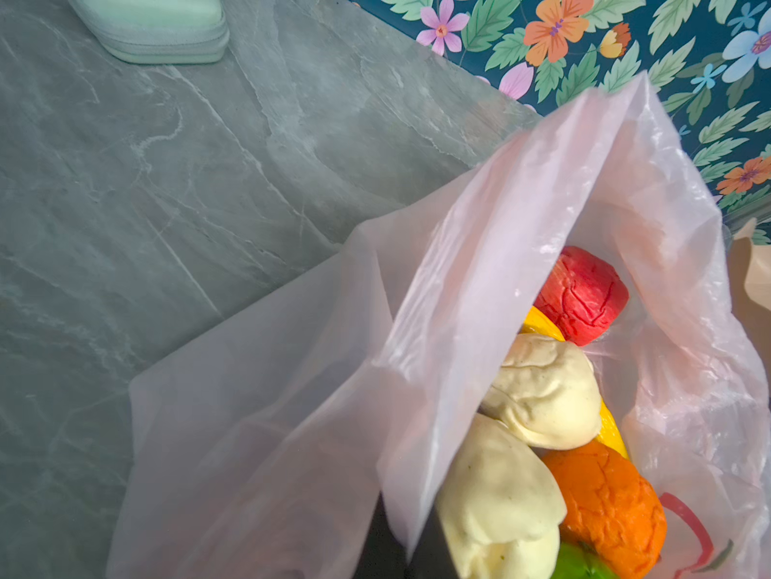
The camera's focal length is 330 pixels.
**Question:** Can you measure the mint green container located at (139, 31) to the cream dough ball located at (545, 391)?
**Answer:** 0.29 meters

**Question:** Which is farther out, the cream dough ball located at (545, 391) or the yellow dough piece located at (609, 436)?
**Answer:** The yellow dough piece

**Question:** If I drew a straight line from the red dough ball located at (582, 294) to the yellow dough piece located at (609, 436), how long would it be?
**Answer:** 0.09 meters

